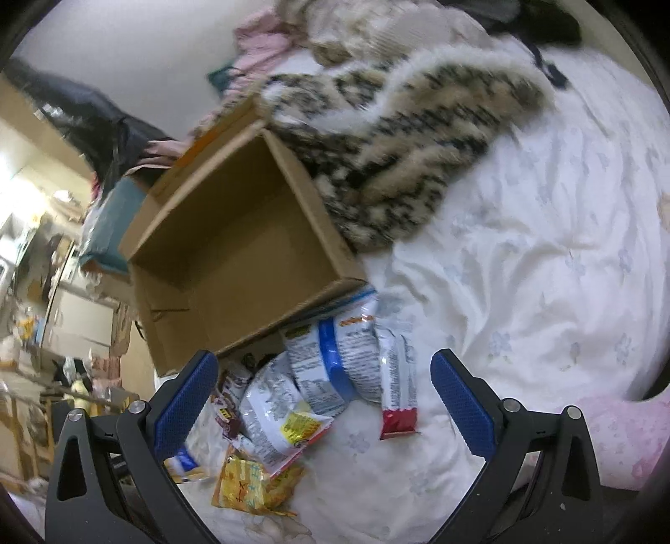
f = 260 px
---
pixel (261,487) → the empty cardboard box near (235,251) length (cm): 31
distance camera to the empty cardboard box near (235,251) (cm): 36
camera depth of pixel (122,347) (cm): 178
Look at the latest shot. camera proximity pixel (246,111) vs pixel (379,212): pixel (379,212)
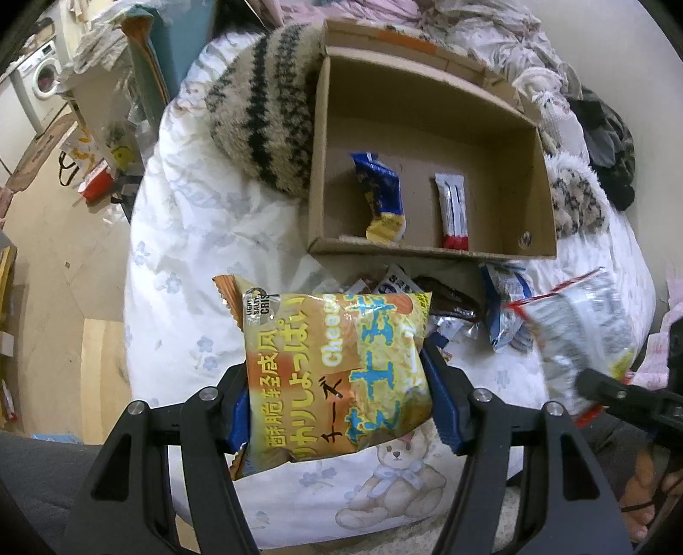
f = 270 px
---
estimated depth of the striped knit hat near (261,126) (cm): 24
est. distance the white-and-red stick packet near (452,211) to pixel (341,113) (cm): 18
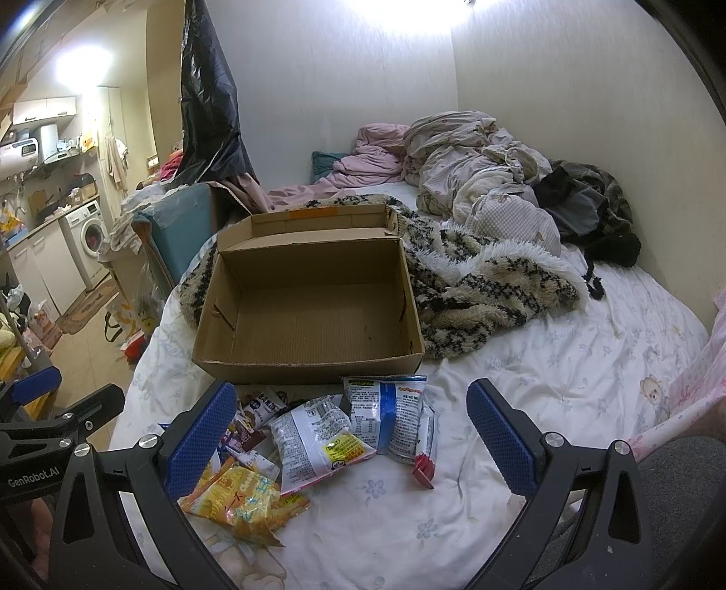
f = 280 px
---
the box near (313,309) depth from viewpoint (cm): 46
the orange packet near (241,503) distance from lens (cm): 20
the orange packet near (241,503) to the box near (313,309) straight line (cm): 32
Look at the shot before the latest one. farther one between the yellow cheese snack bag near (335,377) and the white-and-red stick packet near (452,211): white-and-red stick packet
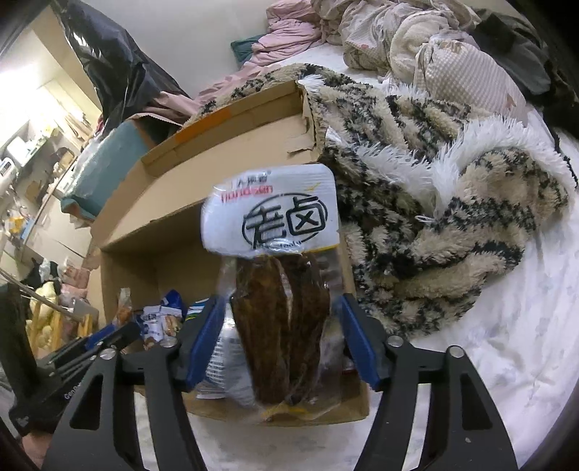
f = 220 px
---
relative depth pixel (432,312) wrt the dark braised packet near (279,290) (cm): 6
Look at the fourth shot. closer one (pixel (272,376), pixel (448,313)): pixel (272,376)
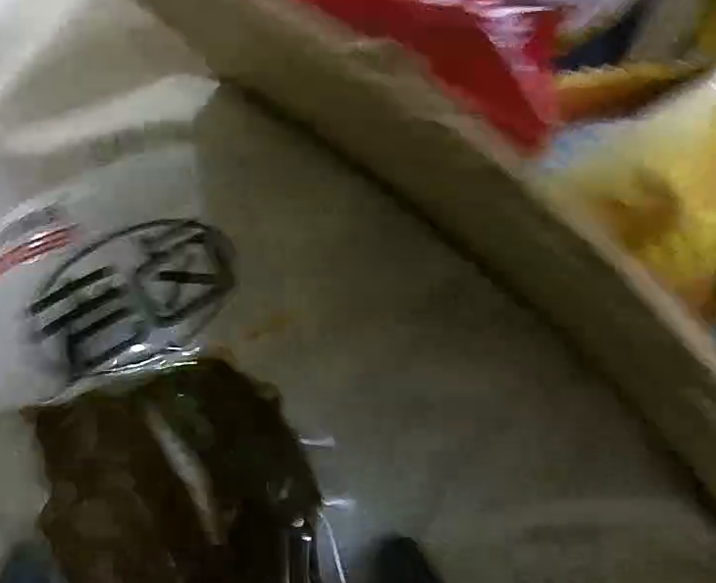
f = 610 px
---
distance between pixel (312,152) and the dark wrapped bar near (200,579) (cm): 9
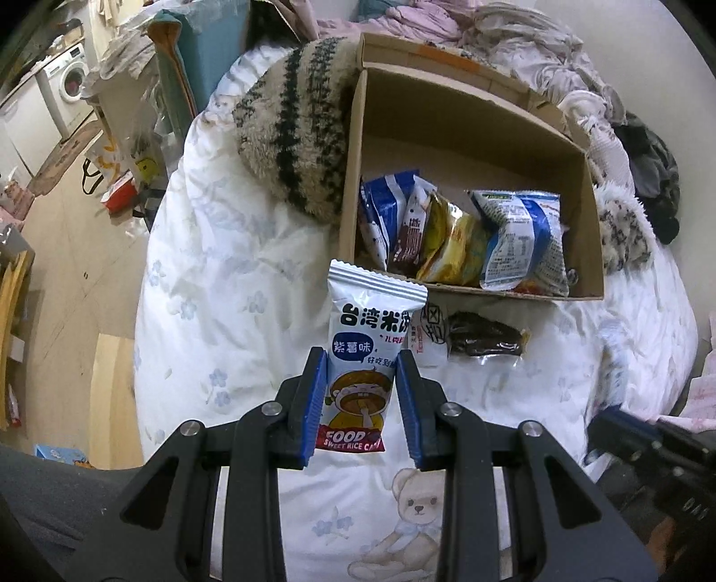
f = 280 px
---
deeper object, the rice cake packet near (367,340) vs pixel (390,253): pixel (390,253)
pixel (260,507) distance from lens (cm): 4
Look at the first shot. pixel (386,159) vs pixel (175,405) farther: pixel (386,159)
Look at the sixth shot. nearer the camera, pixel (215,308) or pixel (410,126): pixel (215,308)
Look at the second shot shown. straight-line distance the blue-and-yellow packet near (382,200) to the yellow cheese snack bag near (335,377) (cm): 21
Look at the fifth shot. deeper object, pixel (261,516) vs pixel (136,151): pixel (136,151)
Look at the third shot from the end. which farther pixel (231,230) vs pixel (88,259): pixel (88,259)
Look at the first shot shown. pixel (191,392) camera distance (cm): 8
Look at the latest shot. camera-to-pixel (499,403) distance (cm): 23
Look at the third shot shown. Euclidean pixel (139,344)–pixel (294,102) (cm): 163
